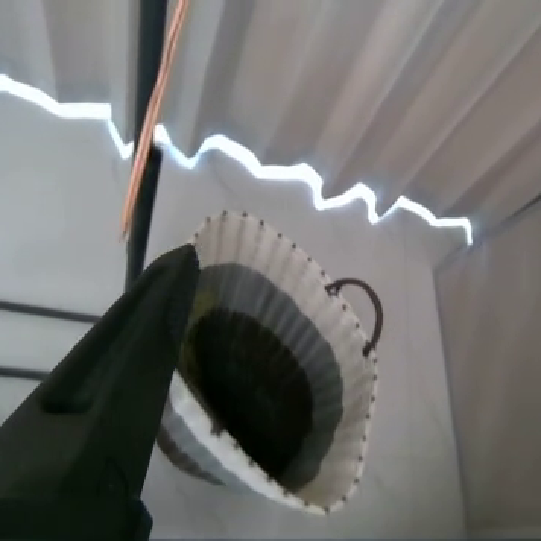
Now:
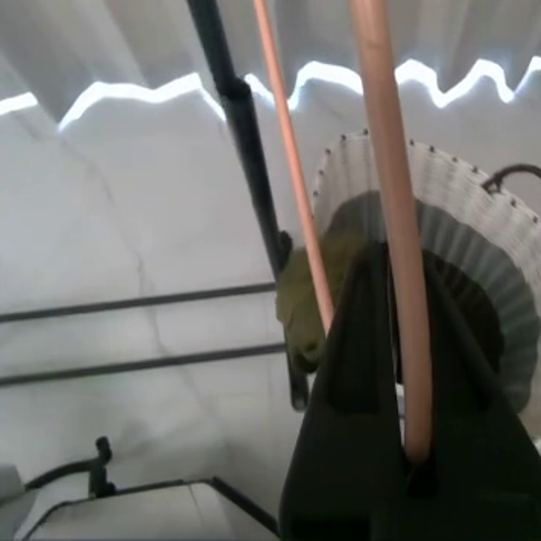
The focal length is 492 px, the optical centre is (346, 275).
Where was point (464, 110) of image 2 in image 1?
[336, 219]
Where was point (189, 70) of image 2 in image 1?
[103, 100]
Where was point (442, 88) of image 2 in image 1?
[324, 195]
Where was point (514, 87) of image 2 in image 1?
[380, 214]
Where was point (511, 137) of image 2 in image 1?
[367, 255]
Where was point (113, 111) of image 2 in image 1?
[7, 107]
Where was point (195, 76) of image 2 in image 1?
[107, 107]
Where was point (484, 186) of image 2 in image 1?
[326, 287]
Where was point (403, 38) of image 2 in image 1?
[303, 144]
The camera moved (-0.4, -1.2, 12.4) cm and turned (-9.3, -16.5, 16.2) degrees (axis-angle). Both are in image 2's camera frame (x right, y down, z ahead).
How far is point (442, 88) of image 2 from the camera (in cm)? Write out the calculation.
Match in image 1: (324, 195)
Lens distortion: small
With the camera's turn undone = (324, 195) rotated by (9.3, 16.5, -16.2) degrees = (433, 97)
Disparity in x = 433 − 442 = -9 px, too small to triangulate
Estimated depth ≈ 131.6 cm
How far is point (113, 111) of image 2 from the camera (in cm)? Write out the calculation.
Match in image 1: (7, 107)
Lens distortion: too large to triangulate
Estimated depth ≈ 125.6 cm
